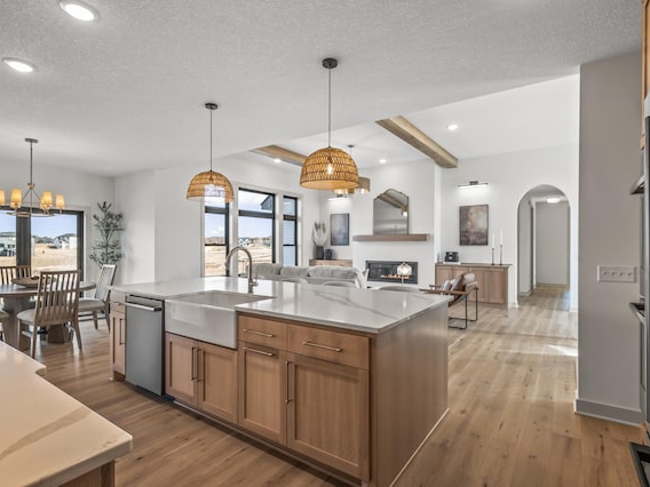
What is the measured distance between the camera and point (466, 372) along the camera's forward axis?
349 cm

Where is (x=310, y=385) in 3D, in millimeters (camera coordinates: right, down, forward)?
(-75, 755, 1926)

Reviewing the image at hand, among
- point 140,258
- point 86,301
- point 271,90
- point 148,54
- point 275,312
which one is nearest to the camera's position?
point 275,312

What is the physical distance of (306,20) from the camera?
210cm

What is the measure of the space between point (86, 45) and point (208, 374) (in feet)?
7.51

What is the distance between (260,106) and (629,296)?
332 centimetres

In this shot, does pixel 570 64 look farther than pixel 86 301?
No

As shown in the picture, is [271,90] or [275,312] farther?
[271,90]

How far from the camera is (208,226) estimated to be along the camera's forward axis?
6.93 meters

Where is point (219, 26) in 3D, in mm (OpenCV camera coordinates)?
(-629, -1289, 2164)

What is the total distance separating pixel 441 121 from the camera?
209 inches

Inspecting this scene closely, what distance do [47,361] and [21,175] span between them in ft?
11.1

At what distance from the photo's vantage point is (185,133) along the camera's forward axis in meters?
4.25

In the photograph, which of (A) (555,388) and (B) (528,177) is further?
(B) (528,177)

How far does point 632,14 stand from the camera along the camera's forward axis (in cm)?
204

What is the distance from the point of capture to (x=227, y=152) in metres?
5.27

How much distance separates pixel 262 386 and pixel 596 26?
9.62 ft

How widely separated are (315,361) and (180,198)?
5.35m

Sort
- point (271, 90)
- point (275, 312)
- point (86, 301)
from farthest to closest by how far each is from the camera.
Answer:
point (86, 301)
point (271, 90)
point (275, 312)

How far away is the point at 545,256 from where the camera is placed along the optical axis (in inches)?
423

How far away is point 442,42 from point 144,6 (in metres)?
1.77

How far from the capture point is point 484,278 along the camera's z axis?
7.03 metres

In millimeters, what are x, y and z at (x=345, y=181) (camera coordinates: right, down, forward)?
(151, -467, 2720)
